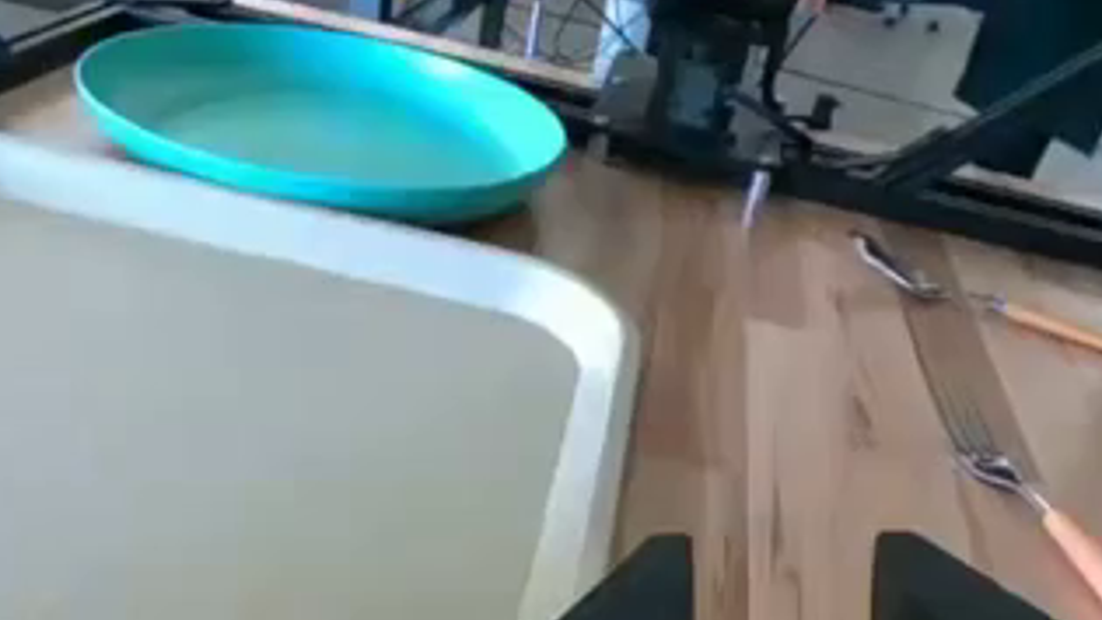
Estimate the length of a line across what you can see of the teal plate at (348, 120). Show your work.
Actual span ≈ 24.5 cm
Edge pixels: (77, 69), (555, 161)
Span in pixels = √((555 − 77)² + (161 − 69)²) = 487 px
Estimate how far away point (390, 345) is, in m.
0.459
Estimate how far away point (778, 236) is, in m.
0.688
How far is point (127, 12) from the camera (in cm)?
72.4
